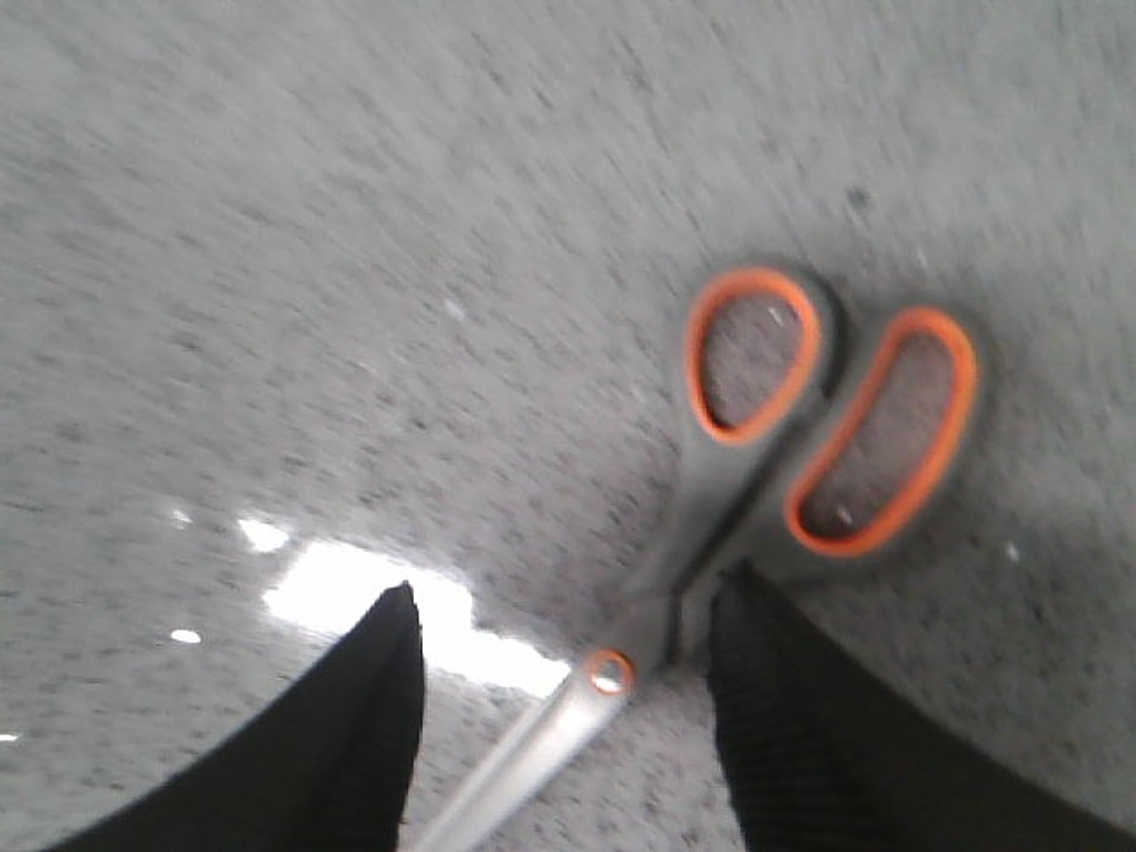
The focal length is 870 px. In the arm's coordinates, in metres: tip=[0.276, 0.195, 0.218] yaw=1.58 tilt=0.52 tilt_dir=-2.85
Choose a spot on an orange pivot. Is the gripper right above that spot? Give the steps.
Orange pivot: pixel (607, 671)
Going straight down, the gripper lands at: (641, 587)
Error right in the picture ~ -0.008 m
Error up in the picture ~ -0.019 m
Picture right, in the arm's axes = (cos(yaw), sin(yaw)) = (cos(1.58), sin(1.58)) = (-0.009, 1.000)
Picture up, in the arm's axes = (-sin(yaw), cos(yaw)) = (-1.000, -0.009)
Move = error right * picture right + error up * picture up = -0.008 * (-0.009, 1.000) + (-0.019) * (-1.000, -0.009) = (0.019, -0.008) m
Goal = tip + move = (0.276, 0.195) + (0.019, -0.008) = (0.295, 0.187) m
Distance to move = sqrt(0.019**2 + (-0.008)**2) = 0.021 m
Lined up (within 0.02 m)? 0.021 >= 0.02, so no
